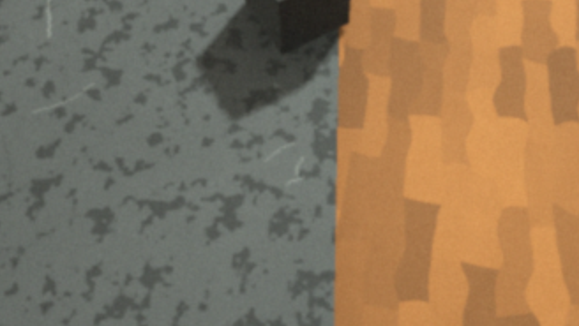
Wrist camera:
For pixel <334, 80> and pixel <138, 311>, how much farther from the camera is the first? Answer in a sentence.

The difference in camera distance, pixel <334, 80> minus pixel <138, 311>, is 3.1 cm.

For pixel <237, 90> and pixel <66, 289>, how much farther from the camera is the first? Answer in a sentence.

The difference in camera distance, pixel <237, 90> minus pixel <66, 289>, is 2.7 cm.

I need to know: is pixel <173, 20> over 10 cm from the camera? Return a boolean.

True

For this image, determine the depth of pixel <85, 6>. Answer in a sentence.

Pixel <85, 6> has a depth from the camera of 22.0 cm.

